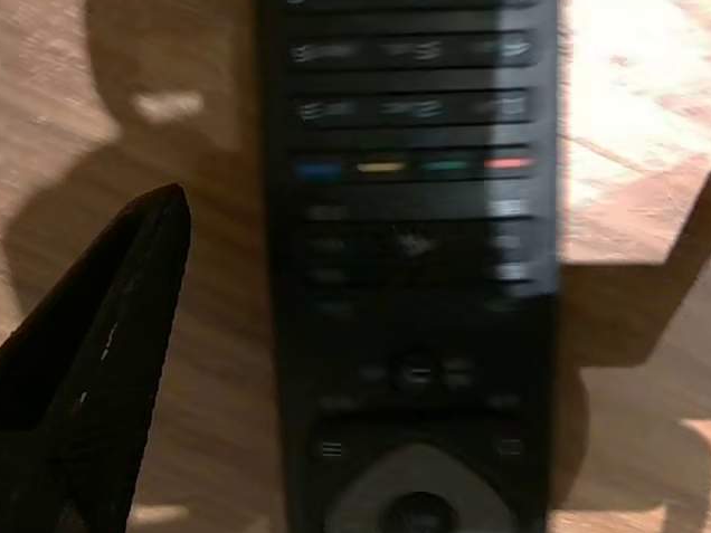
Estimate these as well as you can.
[request] What depth would a depth sensor at the camera report for point 116,8 (inches)? No need to be exact.
[reply] 5
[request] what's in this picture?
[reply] a black remote control lying upside down on a wooden surface with patches of bright light and shadow, with a dark gripper finger at the left edge.
[request] does the camera sit more than 4in from point 584,367
Reply YES or NO.
[reply] YES.
[request] Who's closer to the camera, the remote control at 411,259 or point 562,372?
[reply] remote control at 411,259
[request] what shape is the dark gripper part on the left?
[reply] it's long and tapers to a narrow, rounded tip.
[request] What's the camera's distance to point 354,329 (inches)? No need to be exact.
[reply] 5
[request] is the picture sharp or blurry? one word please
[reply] blurry
